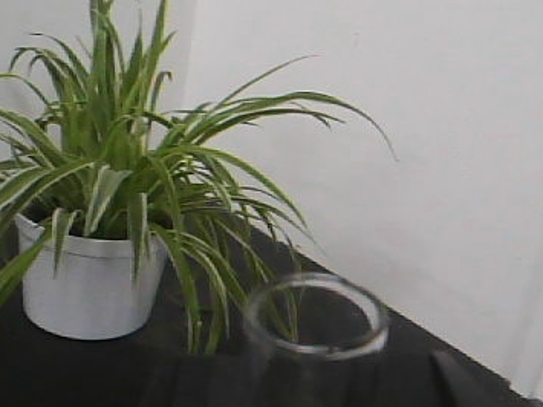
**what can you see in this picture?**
a leafy green plant in a white pot and a clear, round-rimmed container on a dark surface, with a pale wall behind.

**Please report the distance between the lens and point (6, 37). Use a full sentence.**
In camera coordinates, point (6, 37) has a depth of 107.0 cm.

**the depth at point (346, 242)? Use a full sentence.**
The range from the camera to point (346, 242) is 106.1 cm.

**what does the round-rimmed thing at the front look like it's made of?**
clear glass or plastic

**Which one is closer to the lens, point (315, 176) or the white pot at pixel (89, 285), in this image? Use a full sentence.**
Comparing point (315, 176) with the white pot at pixel (89, 285), the nearer to the camera is the white pot at pixel (89, 285).

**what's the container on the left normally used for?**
holding a plant

